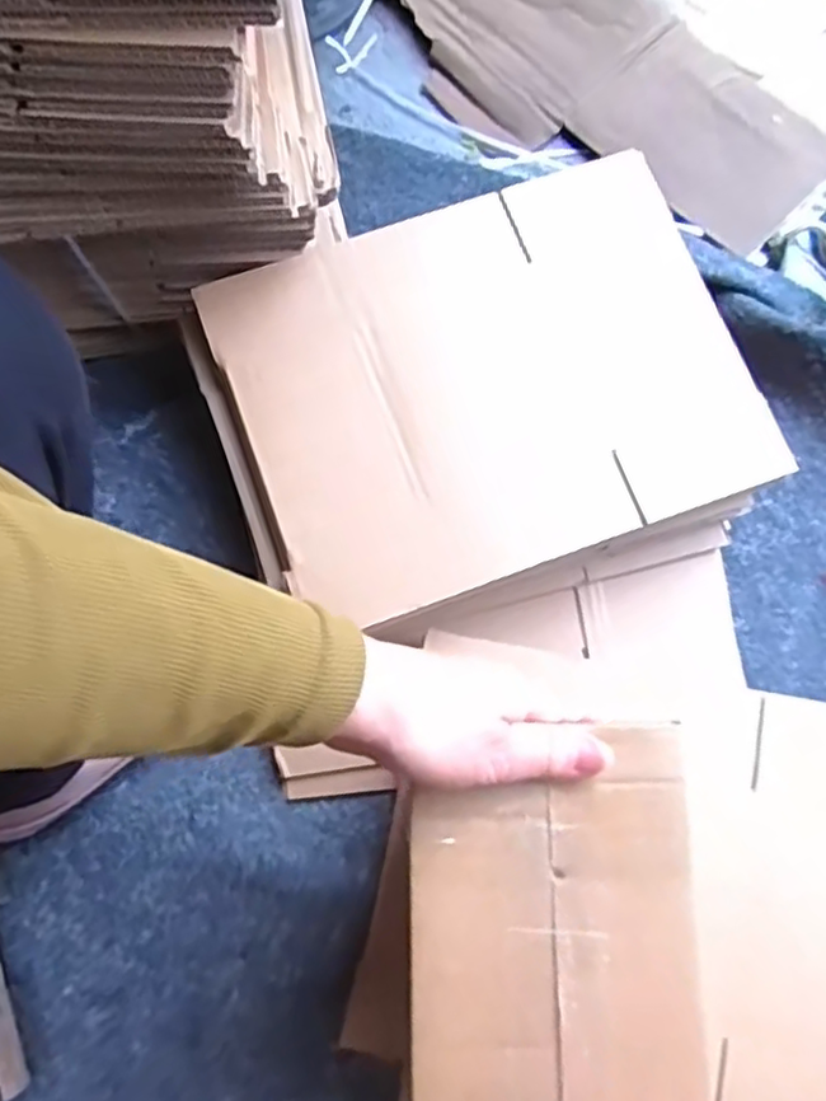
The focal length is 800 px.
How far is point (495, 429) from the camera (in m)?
0.588
